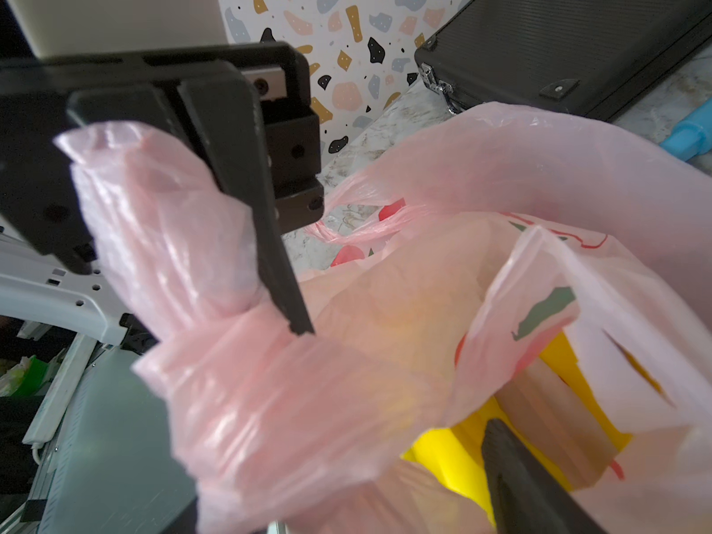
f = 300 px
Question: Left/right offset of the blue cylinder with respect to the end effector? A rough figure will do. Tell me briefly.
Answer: Roughly 25 cm right.

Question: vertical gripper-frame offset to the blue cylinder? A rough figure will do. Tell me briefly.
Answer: 6 cm up relative to the gripper axis.

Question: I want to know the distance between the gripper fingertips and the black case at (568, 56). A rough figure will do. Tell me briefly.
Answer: 37 cm.

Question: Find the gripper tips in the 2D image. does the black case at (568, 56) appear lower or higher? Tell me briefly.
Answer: In the 2D image, the black case at (568, 56) appears higher than the gripper tips.

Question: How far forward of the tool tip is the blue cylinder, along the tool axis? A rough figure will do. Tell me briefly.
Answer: I'd say 20 cm.

